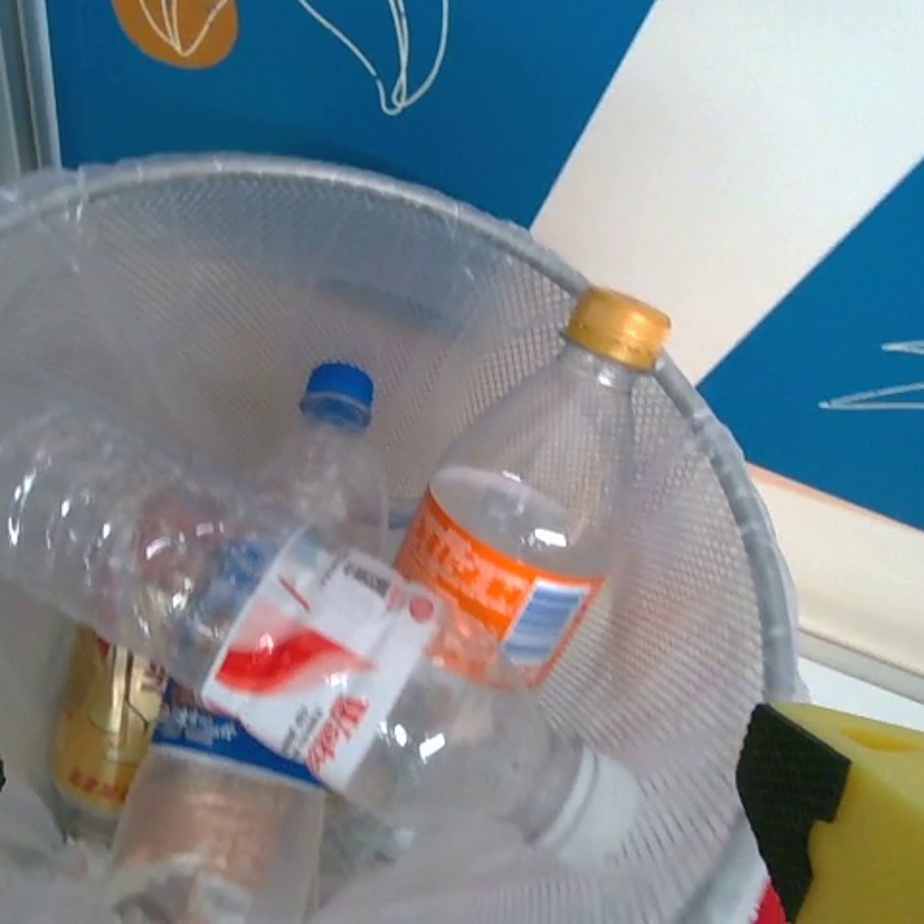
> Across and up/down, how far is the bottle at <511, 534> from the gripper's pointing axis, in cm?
4.9 cm right / 5.6 cm down
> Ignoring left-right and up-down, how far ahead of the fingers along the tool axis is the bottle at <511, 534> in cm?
14.3 cm
